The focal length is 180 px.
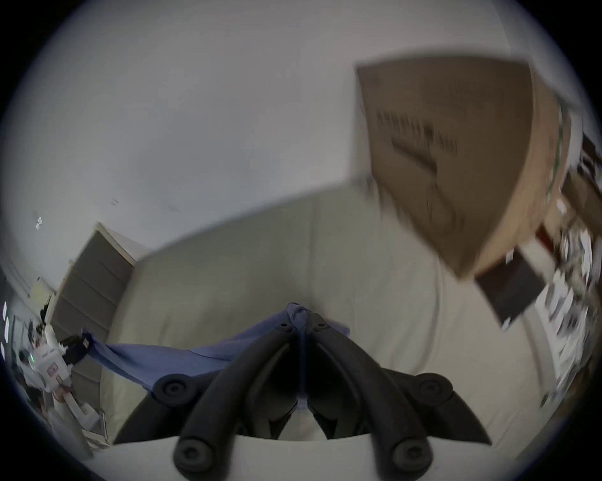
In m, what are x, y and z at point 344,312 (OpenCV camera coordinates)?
(0.091, 0.152, 0.356)

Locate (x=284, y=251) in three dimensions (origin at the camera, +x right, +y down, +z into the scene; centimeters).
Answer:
(-4.9, 3.2, 52.3)

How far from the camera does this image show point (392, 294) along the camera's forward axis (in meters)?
0.352

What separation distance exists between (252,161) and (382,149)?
0.496 meters

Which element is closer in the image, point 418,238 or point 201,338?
point 201,338

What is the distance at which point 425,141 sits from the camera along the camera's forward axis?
0.325 m

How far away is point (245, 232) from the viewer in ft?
2.093

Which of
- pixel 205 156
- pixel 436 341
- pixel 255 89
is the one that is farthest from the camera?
pixel 205 156

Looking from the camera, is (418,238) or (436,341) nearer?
(436,341)

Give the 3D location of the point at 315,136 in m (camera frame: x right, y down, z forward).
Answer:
(0.056, -0.399, 0.624)

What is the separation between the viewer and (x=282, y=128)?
23.02 inches

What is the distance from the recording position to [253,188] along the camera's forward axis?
741 mm

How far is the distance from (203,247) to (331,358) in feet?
2.324

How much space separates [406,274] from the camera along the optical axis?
37.3 cm

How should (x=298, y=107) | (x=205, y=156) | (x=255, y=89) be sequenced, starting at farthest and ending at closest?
1. (x=205, y=156)
2. (x=298, y=107)
3. (x=255, y=89)

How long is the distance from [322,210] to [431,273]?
1.292 ft

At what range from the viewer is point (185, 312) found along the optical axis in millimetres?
457

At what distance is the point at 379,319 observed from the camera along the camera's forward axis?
32.4 centimetres

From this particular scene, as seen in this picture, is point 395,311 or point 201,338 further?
point 201,338

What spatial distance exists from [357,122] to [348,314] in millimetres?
677

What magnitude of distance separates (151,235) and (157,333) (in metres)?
0.628

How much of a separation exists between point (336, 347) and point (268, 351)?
3.0cm

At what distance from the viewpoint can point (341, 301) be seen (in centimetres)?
37.6
